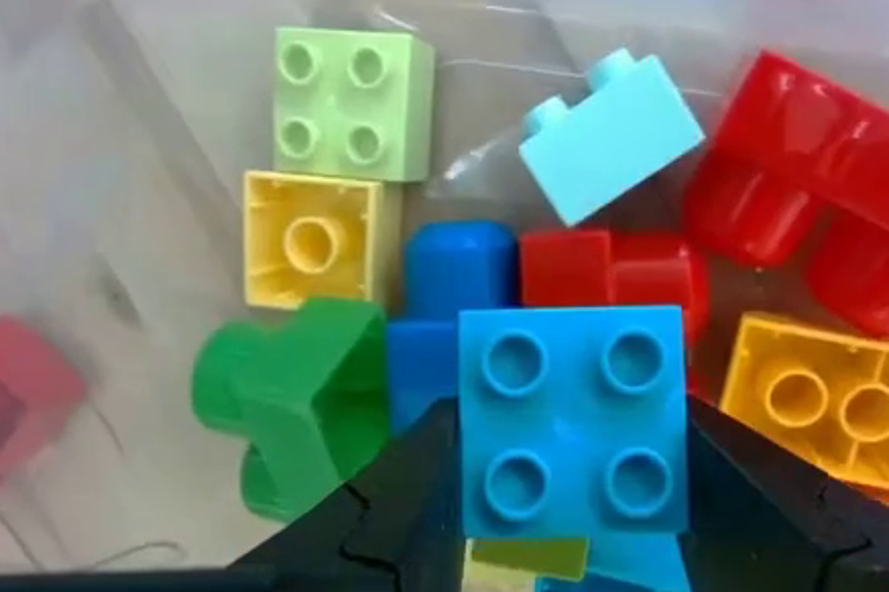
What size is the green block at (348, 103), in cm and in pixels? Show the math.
True size ≈ 3.5 cm
Opposite edges: (275, 100), (429, 108)
Size in pixels = √((429 - 275)² + (108 - 100)²) = 154 px
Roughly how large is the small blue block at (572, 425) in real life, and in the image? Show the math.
True size ≈ 3.2 cm
Opposite edges: (570, 307), (575, 535)
Size in pixels = √((575 - 570)² + (535 - 307)²) = 228 px
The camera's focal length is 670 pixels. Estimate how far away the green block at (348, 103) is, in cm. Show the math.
Depth = focal length × true size / size in pixels = 670 × 3.5 / 154 = 15.2 cm
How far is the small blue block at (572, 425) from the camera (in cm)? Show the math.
Depth = focal length × true size / size in pixels = 670 × 3.2 / 228 = 9.4 cm
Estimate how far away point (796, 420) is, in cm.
14.5
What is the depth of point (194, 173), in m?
0.18
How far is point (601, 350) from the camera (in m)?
0.09
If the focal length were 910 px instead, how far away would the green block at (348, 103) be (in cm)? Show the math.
Depth = focal length × true size / size in pixels = 910 × 3.5 / 154 = 20.7 cm
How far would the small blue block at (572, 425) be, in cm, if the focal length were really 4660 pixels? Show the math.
Depth = focal length × true size / size in pixels = 4660 × 3.2 / 228 = 65.4 cm
